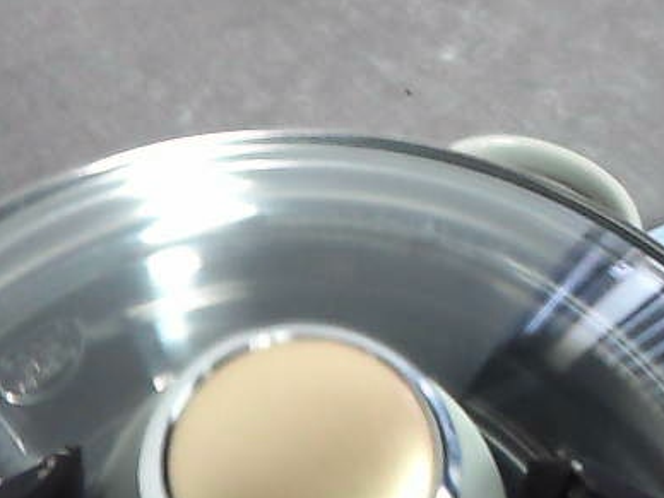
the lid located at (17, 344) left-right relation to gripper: left
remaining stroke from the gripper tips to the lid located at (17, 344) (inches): 3
